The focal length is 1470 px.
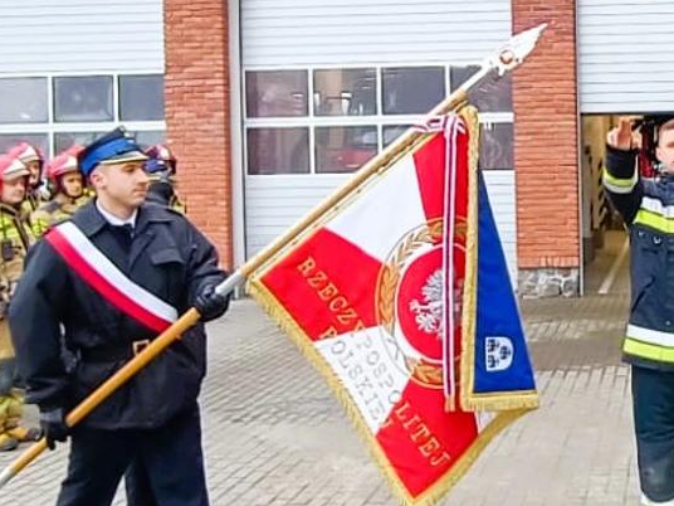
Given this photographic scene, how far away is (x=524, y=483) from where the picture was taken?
27.2 feet

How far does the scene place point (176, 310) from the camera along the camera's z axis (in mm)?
5794

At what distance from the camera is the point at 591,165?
2436 centimetres

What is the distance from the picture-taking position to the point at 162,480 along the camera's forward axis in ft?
19.1

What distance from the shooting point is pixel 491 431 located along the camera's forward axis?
574cm

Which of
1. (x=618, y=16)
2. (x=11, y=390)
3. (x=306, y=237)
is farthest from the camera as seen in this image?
(x=618, y=16)

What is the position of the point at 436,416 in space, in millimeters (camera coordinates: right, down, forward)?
(384, 623, 5629)

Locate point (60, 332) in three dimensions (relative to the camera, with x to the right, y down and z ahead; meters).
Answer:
(-1.01, 0.30, 5.68)

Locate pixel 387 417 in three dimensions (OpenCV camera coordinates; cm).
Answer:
(20, 62, 559)

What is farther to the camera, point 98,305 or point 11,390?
point 11,390

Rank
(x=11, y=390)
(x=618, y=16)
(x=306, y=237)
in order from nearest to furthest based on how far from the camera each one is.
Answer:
(x=306, y=237) < (x=11, y=390) < (x=618, y=16)

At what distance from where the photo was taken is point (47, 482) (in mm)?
9163

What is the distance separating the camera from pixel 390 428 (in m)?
5.57

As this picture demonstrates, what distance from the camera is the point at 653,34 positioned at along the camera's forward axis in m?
18.4

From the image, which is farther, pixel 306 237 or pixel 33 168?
pixel 33 168

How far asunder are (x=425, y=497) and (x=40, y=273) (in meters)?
1.65

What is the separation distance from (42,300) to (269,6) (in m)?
14.4

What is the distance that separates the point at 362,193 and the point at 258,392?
6987 mm

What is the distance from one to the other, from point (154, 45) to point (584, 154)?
596 centimetres

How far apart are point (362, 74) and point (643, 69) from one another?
142 inches

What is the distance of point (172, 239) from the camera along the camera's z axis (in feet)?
19.2

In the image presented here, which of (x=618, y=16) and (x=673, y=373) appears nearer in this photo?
(x=673, y=373)

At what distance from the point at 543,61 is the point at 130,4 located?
5.58 metres
